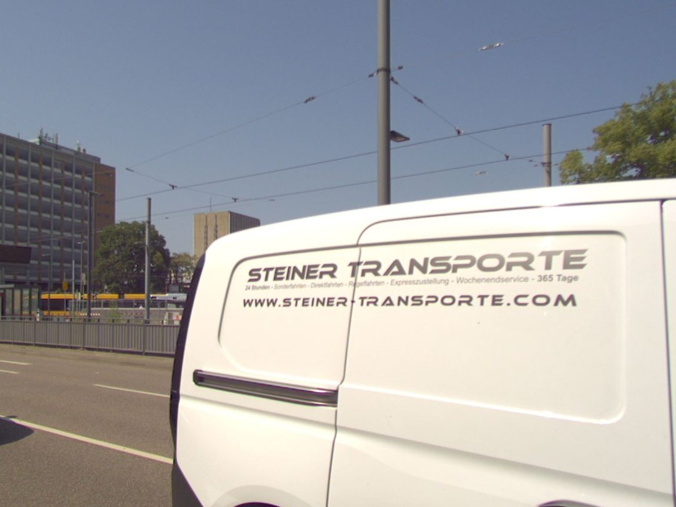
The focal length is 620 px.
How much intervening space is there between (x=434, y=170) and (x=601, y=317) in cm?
66

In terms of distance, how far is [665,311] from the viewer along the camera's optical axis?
164 centimetres

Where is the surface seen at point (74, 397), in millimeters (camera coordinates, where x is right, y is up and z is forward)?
(-4255, -2254, 9430)

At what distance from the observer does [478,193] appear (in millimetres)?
1969

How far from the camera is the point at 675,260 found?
1650 millimetres

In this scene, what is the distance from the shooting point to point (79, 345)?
1737cm

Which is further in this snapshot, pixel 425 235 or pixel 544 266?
pixel 425 235

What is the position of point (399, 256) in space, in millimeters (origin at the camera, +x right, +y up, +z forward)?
(191, -11, 2045)

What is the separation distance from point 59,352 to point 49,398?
930 cm

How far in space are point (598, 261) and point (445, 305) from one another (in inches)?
16.6

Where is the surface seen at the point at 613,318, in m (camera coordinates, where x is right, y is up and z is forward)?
(0.66, -0.16, 1.62)

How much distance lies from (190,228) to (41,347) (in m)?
19.2

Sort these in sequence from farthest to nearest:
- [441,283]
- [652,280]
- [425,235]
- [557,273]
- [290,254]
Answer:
[290,254]
[425,235]
[441,283]
[557,273]
[652,280]

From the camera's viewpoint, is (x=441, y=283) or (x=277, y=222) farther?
(x=277, y=222)

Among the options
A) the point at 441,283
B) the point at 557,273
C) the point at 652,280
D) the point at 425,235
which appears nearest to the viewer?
the point at 652,280

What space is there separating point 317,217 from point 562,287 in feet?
3.05

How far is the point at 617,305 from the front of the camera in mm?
1658

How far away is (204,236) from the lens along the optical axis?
8.52ft

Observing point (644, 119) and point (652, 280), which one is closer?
point (652, 280)

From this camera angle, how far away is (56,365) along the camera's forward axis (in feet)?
49.9

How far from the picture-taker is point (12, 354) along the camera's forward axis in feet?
60.1

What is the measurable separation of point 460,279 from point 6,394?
9.66m

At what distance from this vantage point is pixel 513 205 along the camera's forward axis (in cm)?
187
